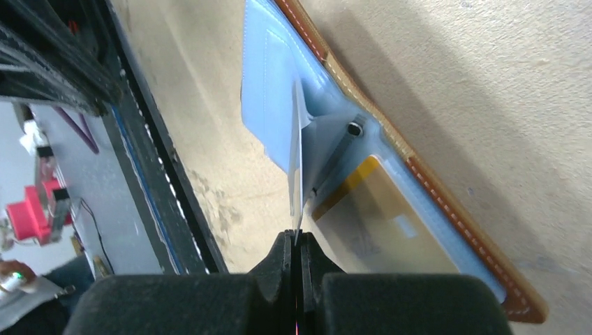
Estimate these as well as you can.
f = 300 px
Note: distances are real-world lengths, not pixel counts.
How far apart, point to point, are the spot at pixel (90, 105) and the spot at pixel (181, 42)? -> About 10.7 centimetres.
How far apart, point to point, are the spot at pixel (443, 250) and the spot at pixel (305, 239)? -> About 5.0 centimetres.
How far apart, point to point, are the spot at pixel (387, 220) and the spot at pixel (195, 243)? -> About 24.1 centimetres.
